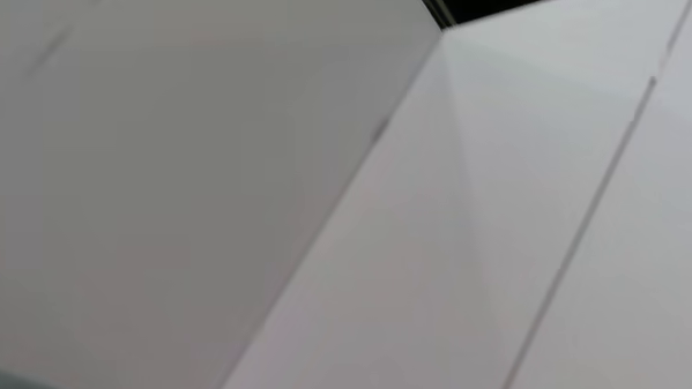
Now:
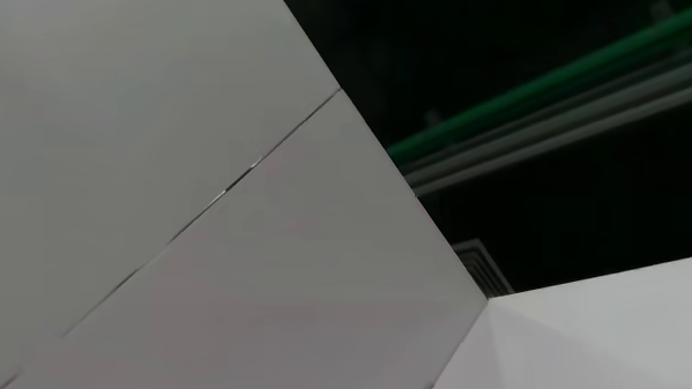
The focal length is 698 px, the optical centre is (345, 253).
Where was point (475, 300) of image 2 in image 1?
[428, 32]
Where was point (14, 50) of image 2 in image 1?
out of view
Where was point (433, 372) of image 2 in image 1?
[388, 103]
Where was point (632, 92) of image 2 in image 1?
out of view
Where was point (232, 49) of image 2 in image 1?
out of view
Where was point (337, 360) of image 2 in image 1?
[297, 93]
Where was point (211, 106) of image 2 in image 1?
out of view
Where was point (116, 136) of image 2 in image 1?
out of view
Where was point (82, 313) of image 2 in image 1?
[41, 46]
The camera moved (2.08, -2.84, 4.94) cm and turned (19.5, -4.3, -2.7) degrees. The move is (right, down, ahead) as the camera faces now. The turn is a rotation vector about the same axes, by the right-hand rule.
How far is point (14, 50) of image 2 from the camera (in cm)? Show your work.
Same point in image 1: out of view, so can't triangulate
Depth by eye ≈ 70.3 cm
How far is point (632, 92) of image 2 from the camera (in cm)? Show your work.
Same point in image 1: out of view, so can't triangulate
Depth by eye ≈ 228.9 cm
